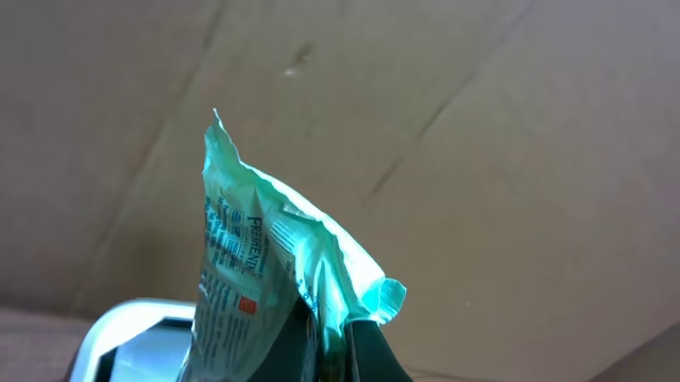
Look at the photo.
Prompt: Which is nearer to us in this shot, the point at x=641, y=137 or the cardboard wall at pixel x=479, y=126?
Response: The cardboard wall at pixel x=479, y=126 is closer to the camera.

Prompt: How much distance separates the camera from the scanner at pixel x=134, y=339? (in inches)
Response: Close to 6.3 inches.

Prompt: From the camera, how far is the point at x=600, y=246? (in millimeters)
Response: That's 366 millimeters.

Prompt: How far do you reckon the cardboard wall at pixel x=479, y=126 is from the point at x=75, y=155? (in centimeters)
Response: I'd say 25.2 centimeters.

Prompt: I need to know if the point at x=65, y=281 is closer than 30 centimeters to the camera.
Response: yep

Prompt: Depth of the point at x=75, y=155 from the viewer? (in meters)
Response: The depth is 0.189 meters.

